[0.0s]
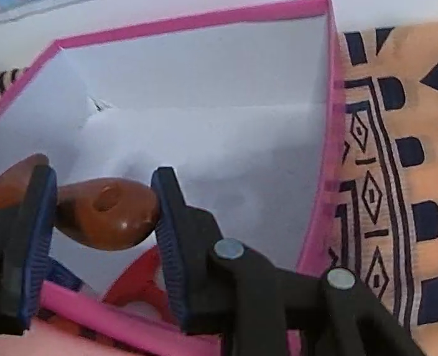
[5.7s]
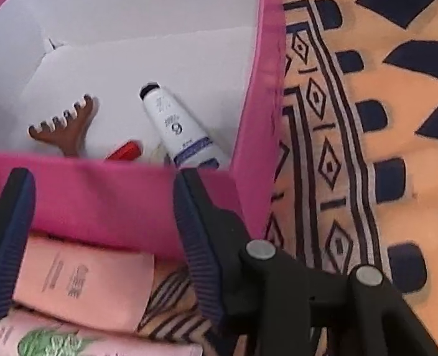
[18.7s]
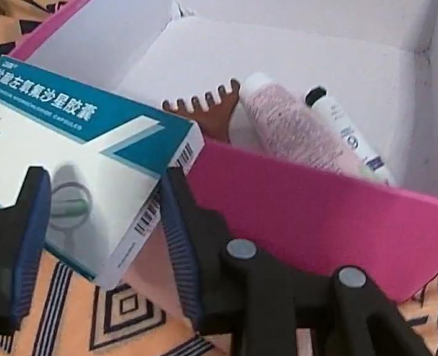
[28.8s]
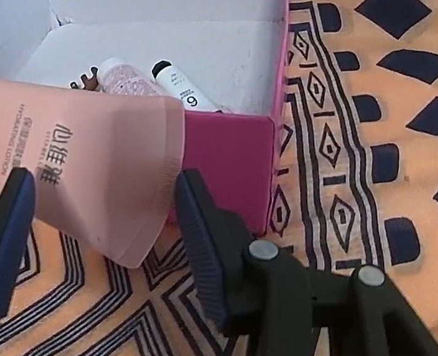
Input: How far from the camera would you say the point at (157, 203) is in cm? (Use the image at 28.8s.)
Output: 13.5 cm.
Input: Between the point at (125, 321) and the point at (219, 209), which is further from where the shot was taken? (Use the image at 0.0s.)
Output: The point at (219, 209).
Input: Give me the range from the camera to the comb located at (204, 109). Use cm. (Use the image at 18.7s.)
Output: 31.3 cm.
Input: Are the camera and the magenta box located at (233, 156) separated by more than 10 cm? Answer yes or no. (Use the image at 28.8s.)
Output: Yes.
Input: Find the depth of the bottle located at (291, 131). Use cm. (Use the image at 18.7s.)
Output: 24.2 cm.
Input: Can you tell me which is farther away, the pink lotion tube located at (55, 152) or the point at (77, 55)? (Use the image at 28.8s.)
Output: The point at (77, 55).
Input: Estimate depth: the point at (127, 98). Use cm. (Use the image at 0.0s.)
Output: 40.6 cm.
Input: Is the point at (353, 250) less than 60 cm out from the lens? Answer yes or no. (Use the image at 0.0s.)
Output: Yes.
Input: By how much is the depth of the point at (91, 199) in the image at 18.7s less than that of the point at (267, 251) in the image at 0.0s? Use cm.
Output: 14.2 cm.
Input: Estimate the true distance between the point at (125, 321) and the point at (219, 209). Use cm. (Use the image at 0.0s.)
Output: 15.3 cm.
